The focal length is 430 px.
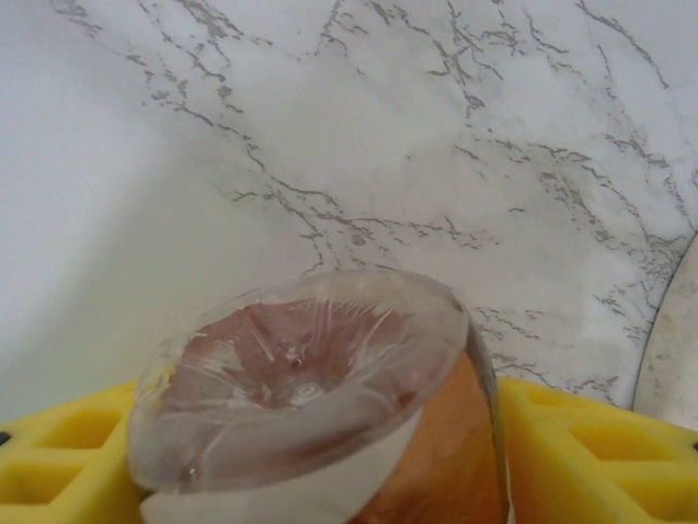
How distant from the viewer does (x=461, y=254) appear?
0.368 feet

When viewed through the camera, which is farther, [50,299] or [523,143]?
[523,143]

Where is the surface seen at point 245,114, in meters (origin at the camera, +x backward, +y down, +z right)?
(-0.095, -0.033, -0.023)

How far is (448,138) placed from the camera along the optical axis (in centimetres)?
10.8

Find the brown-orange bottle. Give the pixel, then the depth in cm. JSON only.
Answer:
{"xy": [436, 459], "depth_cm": 5.9}

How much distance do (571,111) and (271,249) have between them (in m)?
0.09

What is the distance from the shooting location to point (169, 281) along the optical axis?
0.10 meters

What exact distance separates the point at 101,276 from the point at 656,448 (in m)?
0.10

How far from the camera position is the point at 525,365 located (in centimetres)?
12.0

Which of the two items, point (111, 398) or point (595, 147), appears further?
point (595, 147)

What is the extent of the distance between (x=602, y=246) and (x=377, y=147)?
0.238ft

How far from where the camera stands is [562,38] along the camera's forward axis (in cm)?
11.3

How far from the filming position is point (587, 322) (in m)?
0.12

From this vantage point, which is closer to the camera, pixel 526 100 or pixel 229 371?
pixel 229 371

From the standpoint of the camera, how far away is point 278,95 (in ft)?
0.32

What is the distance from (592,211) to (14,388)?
0.488 ft

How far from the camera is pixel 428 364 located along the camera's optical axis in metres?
0.07

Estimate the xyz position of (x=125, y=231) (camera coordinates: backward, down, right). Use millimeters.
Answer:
(-91, -6, -48)
